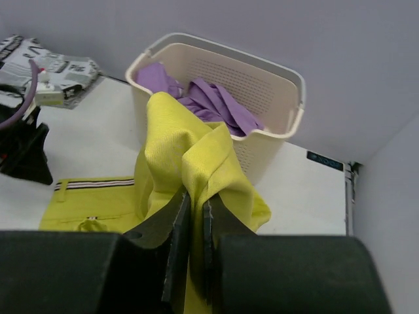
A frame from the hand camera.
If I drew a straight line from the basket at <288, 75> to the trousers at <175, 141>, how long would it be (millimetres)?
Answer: That's roughly 566 millimetres.
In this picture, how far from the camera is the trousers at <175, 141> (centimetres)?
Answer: Close to 14.9 centimetres.
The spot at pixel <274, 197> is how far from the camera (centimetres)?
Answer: Somewhere near 62.5 centimetres.
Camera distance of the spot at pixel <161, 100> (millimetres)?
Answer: Around 173 millimetres.
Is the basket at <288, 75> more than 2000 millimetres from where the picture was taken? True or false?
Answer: false
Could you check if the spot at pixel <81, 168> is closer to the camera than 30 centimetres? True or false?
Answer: false
